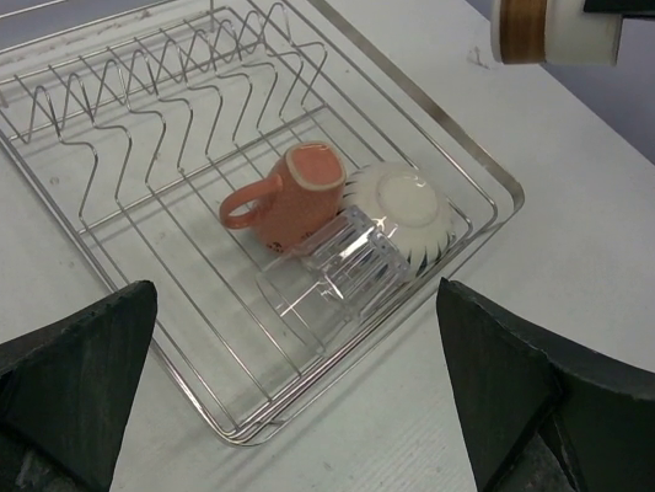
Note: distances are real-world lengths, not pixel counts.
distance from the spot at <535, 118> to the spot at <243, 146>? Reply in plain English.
The distance from the spot at <535, 118> to the spot at <243, 146> is 15.5 in.
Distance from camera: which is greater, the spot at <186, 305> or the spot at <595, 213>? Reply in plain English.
Comparing how far the spot at <186, 305> and the spot at <595, 213> are from the camera, the farther is the spot at <595, 213>.
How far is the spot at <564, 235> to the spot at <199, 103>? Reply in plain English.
The distance separating the spot at <564, 235> and the spot at <199, 103> is roughly 16.7 in.
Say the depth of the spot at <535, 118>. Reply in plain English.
Seen from the camera, the spot at <535, 118> lies at a depth of 24.7 in.
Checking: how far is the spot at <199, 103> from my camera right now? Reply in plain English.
The photo places the spot at <199, 103> at a depth of 19.2 in.
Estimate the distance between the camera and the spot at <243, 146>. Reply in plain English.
In camera coordinates, the spot at <243, 146> has a depth of 18.6 in.
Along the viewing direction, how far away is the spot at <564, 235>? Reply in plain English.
The estimated depth of the spot at <564, 235> from the camera is 21.3 in.
